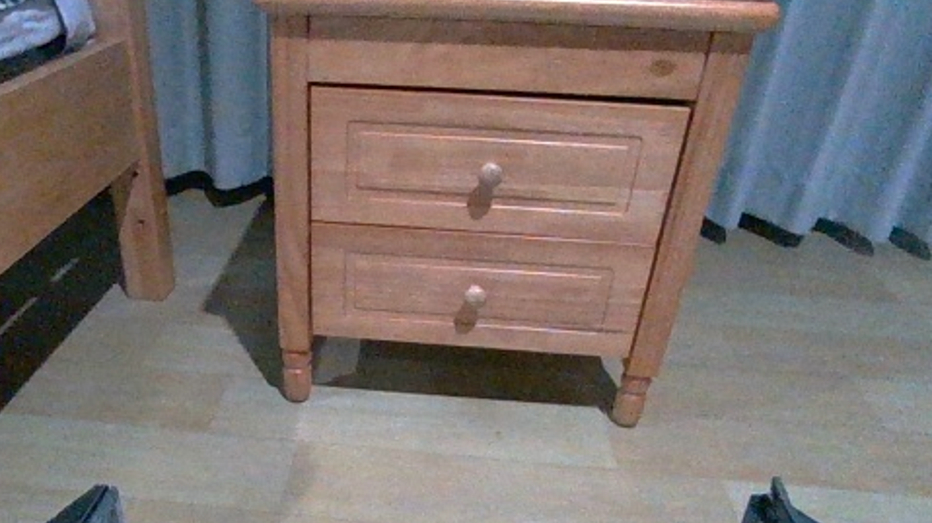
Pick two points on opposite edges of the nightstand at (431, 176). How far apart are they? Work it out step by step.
Physical span ≈ 43.1 cm
Opposite edges: (275, 165), (706, 198)
Span in pixels = sqrt((706 - 275)^2 + (198 - 165)^2) = 432 px
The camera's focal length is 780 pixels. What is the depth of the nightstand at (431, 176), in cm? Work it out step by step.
Depth = focal length * physical span / span in pixels = 780 * 43.1 / 432 = 77.8 cm
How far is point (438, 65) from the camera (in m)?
0.730
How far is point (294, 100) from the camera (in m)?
0.759
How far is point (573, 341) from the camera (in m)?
0.875
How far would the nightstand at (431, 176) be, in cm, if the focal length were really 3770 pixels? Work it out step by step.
Depth = focal length * physical span / span in pixels = 3770 * 43.1 / 432 = 376.1 cm
